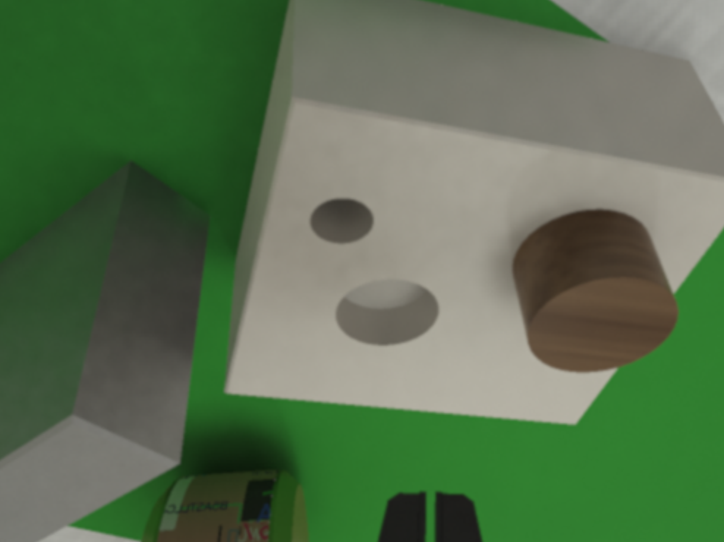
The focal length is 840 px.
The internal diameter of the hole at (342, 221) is 1 centimeter.
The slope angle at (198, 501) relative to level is 60 degrees.
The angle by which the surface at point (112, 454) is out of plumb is 90 degrees.
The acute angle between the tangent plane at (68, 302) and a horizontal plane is 90 degrees.
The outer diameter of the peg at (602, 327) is 2 centimeters.
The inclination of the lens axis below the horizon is 42 degrees.
